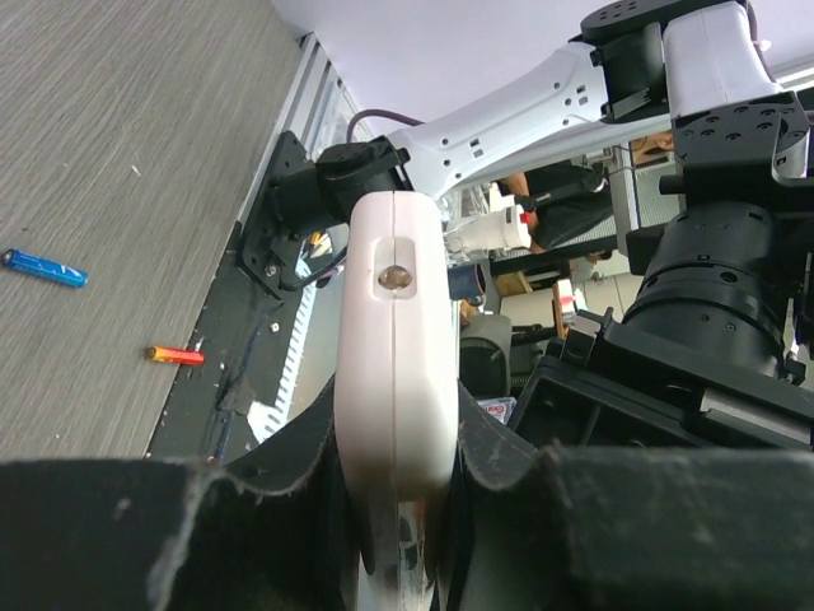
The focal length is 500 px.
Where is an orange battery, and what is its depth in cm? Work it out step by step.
Pixel: (157, 353)
Edge pixels: (145, 352), (203, 359)
Size in pixels = √((203 − 145)² + (359 − 352)²) = 58 px
Real size ≈ 4.3 cm
Depth = focal length × real size / size in pixels = 500 × 4.3 / 58 = 37.1 cm
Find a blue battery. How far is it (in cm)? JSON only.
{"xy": [20, 261], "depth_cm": 27.1}
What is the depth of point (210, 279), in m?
0.414
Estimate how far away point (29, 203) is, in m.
0.289
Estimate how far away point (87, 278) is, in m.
0.303
